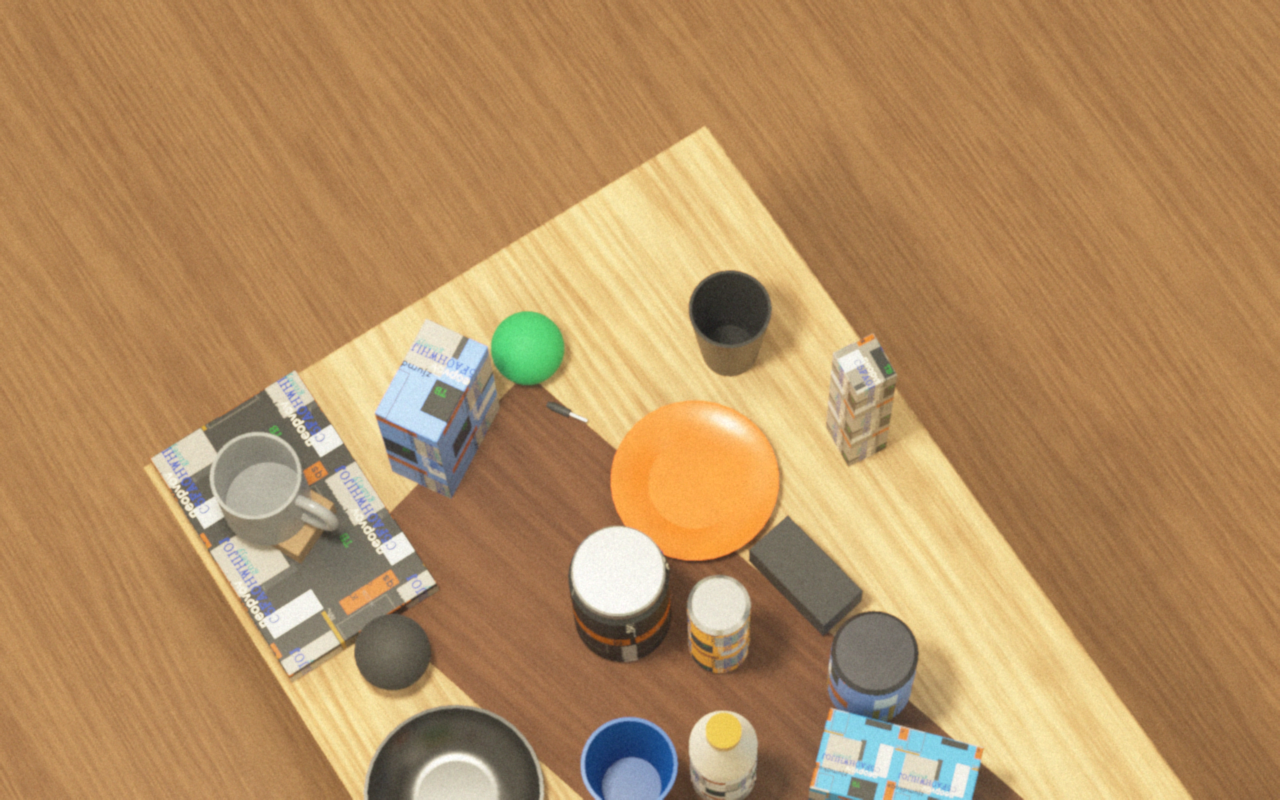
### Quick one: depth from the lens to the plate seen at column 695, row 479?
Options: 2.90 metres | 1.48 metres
2.90 metres

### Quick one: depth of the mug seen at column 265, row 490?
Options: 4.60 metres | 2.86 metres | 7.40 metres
2.86 metres

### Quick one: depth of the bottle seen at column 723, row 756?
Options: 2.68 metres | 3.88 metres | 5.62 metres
2.68 metres

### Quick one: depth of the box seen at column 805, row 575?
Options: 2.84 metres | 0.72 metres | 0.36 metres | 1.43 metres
2.84 metres

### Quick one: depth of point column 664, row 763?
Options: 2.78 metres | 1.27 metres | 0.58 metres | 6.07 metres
2.78 metres

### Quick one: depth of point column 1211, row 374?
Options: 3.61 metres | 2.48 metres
3.61 metres

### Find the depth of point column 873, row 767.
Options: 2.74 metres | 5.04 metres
2.74 metres

